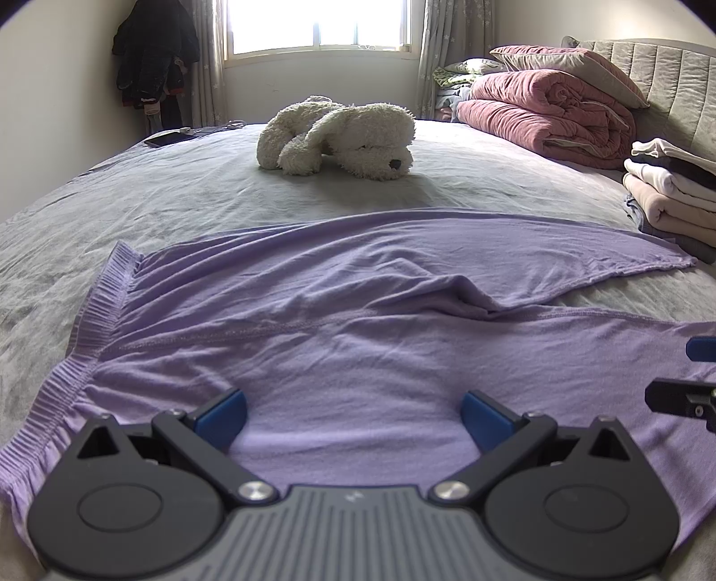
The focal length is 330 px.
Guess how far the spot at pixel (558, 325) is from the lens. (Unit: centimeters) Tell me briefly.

The z-distance from the camera to the spot at pixel (558, 325) is 18.6 centimetres.

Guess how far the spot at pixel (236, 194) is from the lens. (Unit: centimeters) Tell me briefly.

The z-distance from the camera to the spot at pixel (236, 194) is 38.8 centimetres.

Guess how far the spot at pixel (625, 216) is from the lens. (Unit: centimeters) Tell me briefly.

The z-distance from the camera to the spot at pixel (625, 216) is 42.7 centimetres.

